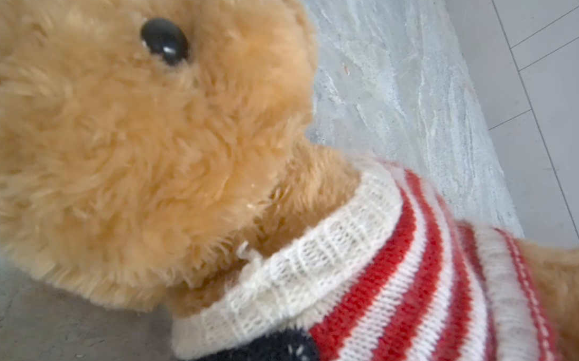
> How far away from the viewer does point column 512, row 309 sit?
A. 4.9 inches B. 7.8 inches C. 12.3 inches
A
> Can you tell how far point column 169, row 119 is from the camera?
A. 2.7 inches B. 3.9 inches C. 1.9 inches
B
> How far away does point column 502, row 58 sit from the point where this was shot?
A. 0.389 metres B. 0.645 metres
B
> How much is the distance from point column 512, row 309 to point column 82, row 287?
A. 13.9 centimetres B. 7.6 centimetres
A
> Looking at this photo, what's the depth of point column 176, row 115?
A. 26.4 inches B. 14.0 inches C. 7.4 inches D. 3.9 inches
D
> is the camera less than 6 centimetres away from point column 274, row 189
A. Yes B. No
B
